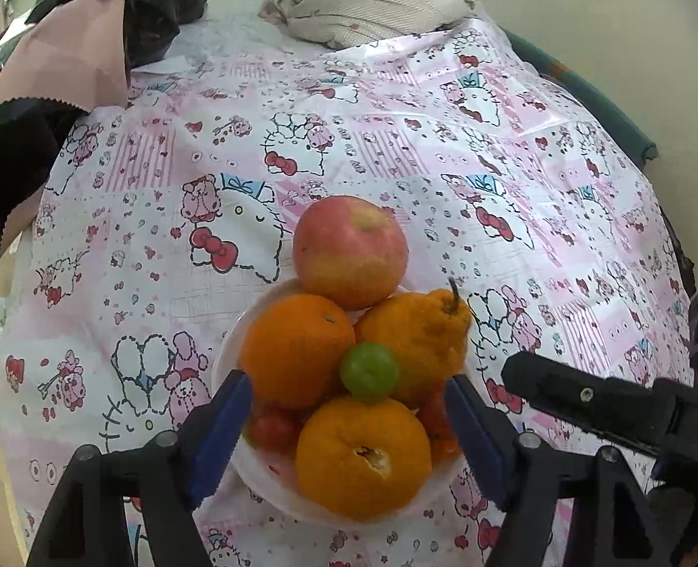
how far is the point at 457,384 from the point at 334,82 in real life 58.3cm.
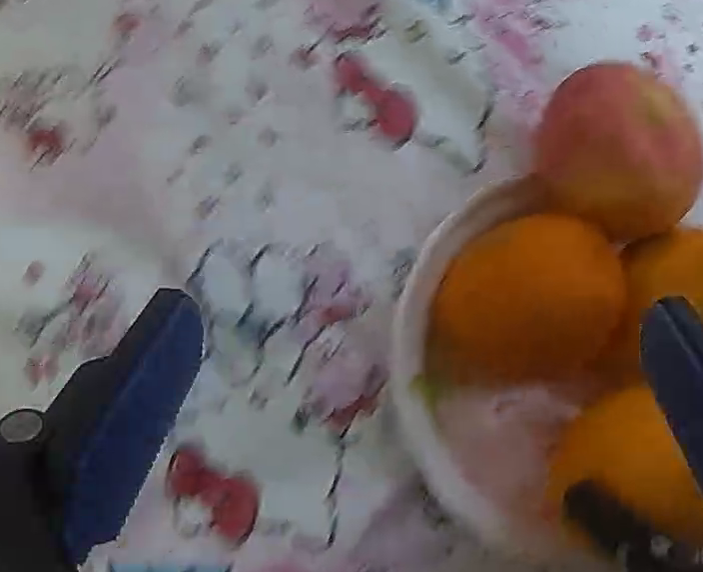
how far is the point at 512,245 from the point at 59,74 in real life 23.9cm.
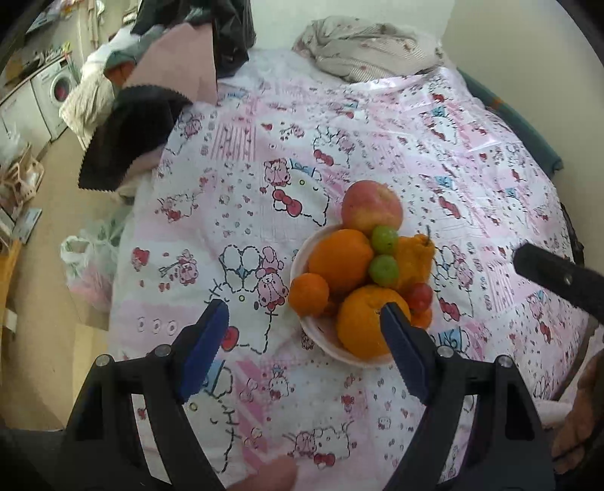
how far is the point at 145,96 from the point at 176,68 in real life 11.0cm.
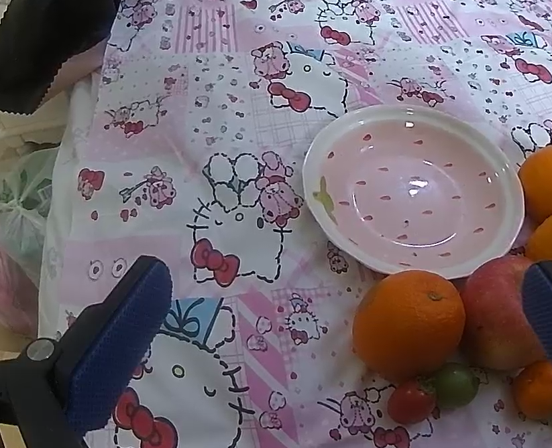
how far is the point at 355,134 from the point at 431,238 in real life 12.8cm.
